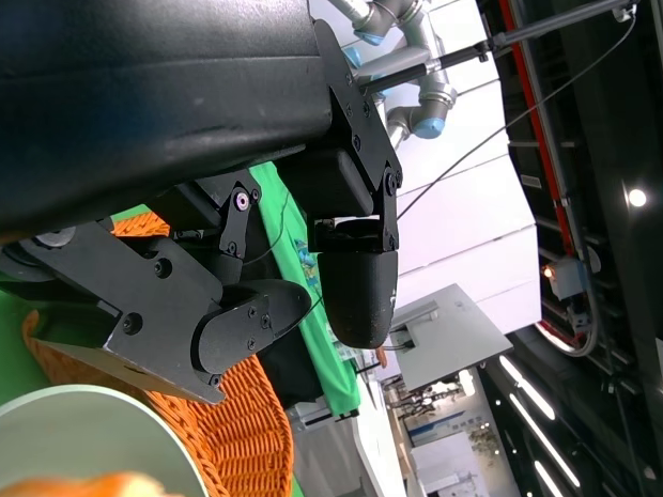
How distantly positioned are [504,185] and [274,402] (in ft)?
5.985

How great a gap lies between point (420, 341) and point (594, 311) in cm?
330.6

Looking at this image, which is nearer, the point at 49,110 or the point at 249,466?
the point at 49,110

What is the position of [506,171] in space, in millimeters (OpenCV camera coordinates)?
(834, -367, 1973)

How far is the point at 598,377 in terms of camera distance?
179.05 inches

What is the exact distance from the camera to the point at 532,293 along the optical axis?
2.238 metres

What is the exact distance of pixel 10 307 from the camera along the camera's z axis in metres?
0.295

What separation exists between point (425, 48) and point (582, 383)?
14.909 feet

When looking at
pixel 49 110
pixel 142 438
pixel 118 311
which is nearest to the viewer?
pixel 49 110

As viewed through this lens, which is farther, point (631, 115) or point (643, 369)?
point (643, 369)

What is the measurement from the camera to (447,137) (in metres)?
1.897

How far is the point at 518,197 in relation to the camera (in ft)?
6.612

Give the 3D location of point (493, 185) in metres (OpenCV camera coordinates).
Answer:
(0.779, -0.303, 1.993)

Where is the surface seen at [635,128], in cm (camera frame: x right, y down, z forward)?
(212.3, -83.6, 283.5)

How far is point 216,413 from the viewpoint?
0.461 meters

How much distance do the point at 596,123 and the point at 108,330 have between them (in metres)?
3.672

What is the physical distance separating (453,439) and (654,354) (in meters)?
2.170

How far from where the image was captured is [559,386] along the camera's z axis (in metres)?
4.772

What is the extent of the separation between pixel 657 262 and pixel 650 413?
1495 mm

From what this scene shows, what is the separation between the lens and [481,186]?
1993 mm

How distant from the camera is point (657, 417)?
3555mm

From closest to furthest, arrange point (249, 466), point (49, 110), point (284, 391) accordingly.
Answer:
point (49, 110)
point (249, 466)
point (284, 391)

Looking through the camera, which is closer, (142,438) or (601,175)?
(142,438)
